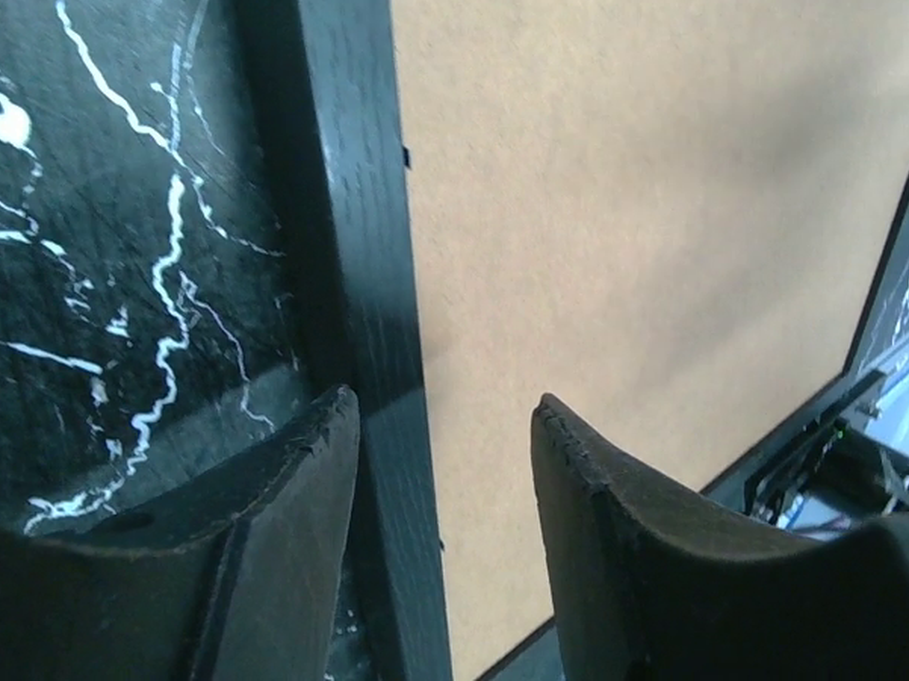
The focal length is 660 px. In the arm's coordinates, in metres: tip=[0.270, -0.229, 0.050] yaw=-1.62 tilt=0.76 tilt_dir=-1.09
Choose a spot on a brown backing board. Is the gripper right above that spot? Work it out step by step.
Brown backing board: pixel (670, 182)
Spot straight below the gripper: (412, 379)
Error right in the picture ~ 0.105 m
Error up in the picture ~ 0.027 m
Picture right, in the arm's axes = (cos(yaw), sin(yaw)) = (cos(-1.62), sin(-1.62)) = (-0.049, -0.999)
Picture up, in the arm's axes = (-sin(yaw), cos(yaw)) = (0.999, -0.049)
Move = error right * picture right + error up * picture up = 0.105 * (-0.049, -0.999) + 0.027 * (0.999, -0.049) = (0.022, -0.106) m
New position = tip + move = (0.270, -0.229) + (0.022, -0.106) = (0.292, -0.335) m
Distance to move = sqrt(0.022**2 + (-0.106)**2) = 0.108 m
Lined up (within 0.02 m)? 0.108 >= 0.02, so no
